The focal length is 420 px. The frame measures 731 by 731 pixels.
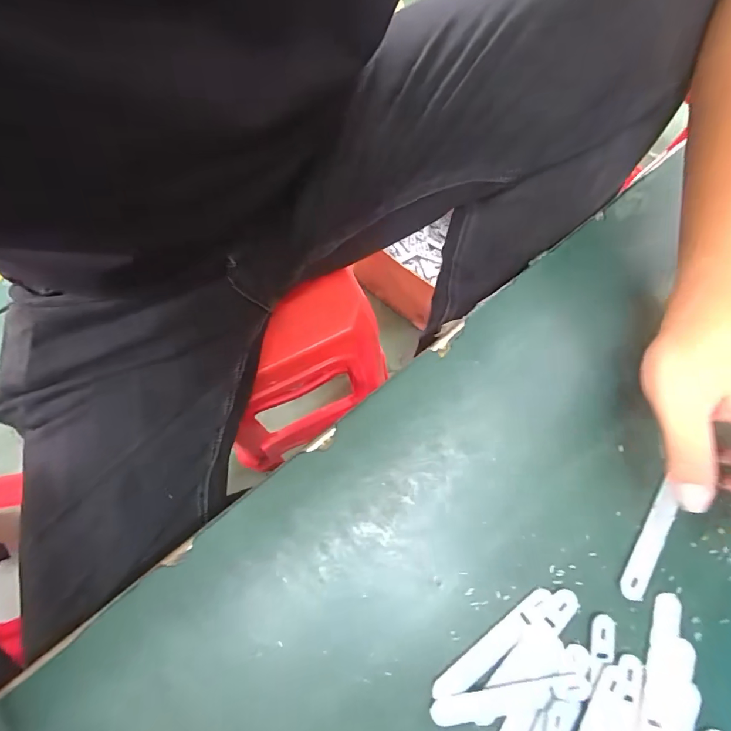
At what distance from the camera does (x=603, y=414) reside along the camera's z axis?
0.306m

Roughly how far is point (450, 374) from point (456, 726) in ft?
0.724

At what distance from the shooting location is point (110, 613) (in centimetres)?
26.4

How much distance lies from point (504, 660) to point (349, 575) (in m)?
0.107

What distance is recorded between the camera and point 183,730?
0.821ft

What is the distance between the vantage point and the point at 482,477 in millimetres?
291

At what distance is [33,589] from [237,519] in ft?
0.789

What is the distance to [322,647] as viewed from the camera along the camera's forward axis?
26.1 cm

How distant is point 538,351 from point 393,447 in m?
0.140

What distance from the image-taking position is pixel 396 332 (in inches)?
43.33

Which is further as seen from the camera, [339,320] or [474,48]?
[339,320]

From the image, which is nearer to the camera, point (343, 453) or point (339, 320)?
point (343, 453)

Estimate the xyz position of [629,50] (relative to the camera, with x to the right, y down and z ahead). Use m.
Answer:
(0.173, -0.207, 0.273)

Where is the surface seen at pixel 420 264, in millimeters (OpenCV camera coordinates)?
(139, -253, 1045)

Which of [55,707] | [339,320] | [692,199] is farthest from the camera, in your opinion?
[339,320]

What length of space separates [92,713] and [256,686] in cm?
10.0

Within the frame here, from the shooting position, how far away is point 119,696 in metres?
0.255

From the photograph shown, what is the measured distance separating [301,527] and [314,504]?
1.7 cm

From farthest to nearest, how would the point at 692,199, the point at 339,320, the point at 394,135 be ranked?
1. the point at 339,320
2. the point at 394,135
3. the point at 692,199

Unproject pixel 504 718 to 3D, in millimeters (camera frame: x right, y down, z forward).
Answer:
(84, 213, 251)

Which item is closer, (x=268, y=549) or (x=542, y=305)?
(x=268, y=549)

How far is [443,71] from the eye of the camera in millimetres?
316

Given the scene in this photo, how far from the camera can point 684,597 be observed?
273 millimetres
